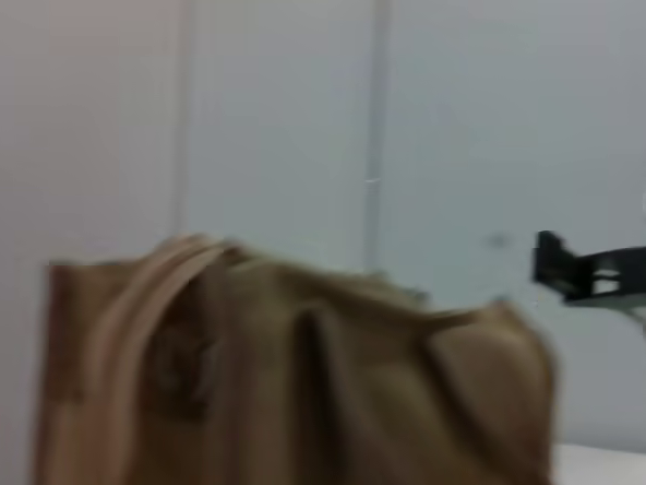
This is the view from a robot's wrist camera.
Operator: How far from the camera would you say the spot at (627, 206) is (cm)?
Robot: 79.0 cm.
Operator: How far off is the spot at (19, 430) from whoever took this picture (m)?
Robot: It's 0.476 m away.
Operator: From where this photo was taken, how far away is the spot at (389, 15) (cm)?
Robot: 87.1 cm from the camera.
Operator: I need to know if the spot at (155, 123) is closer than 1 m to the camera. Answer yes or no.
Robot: yes
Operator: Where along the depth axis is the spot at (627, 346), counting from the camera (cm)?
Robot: Looks like 77.4 cm.
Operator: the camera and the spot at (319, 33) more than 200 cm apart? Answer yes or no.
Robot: no
